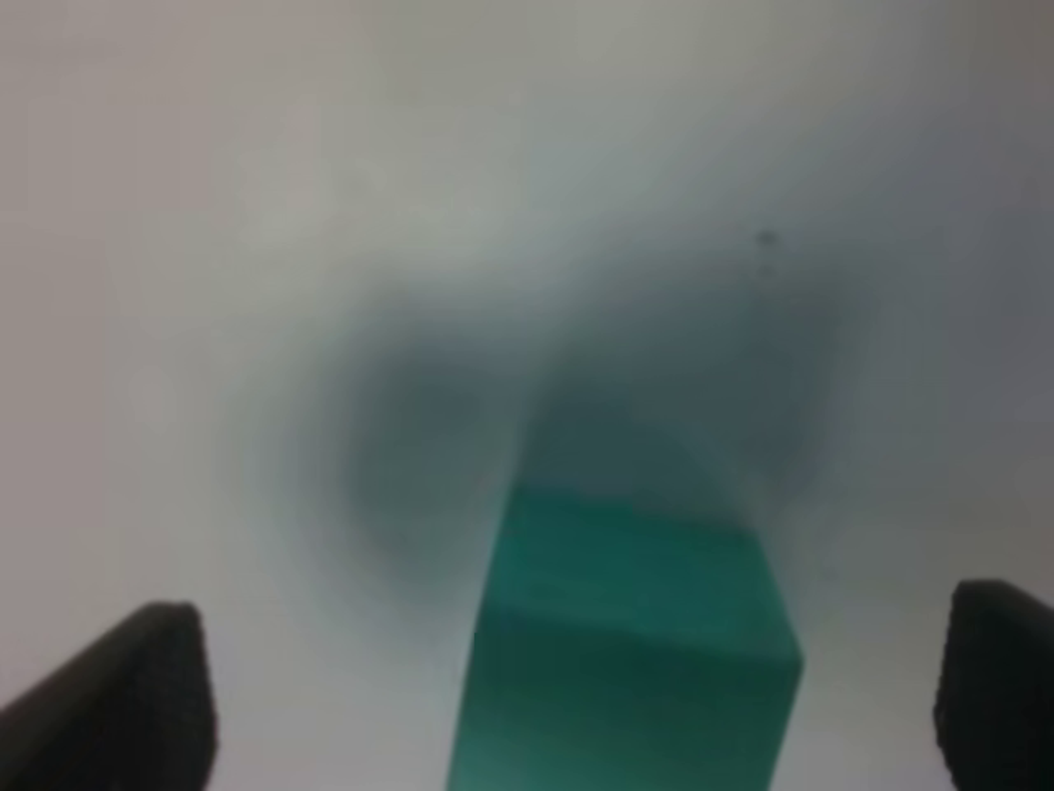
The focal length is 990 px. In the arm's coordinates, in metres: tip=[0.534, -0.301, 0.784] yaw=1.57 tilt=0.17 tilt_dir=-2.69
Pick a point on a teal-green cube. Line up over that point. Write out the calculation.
Teal-green cube: at (628, 661)
Spot straight below the gripper: (561, 656)
Error right in the image ≈ 0.008 m
Error up in the image ≈ 0.002 m
Image right, in the arm's axes = (cos(yaw), sin(yaw)) = (cos(1.57), sin(1.57)) = (0.001, 1.000)
Image up, in the arm's axes = (-sin(yaw), cos(yaw)) = (-1.000, 0.001)
Move = error right * image right + error up * image up = 0.008 * (0.001, 1.000) + 0.002 * (-1.000, 0.001) = (-0.002, 0.008) m
New position = tip + move = (0.534, -0.301) + (-0.002, 0.008) = (0.532, -0.293) m
Distance to move = sqrt((-0.002)^2 + 0.008^2) = 0.008 m
Already lined up (within 0.02 m)? 0.008 < 0.02, so yes
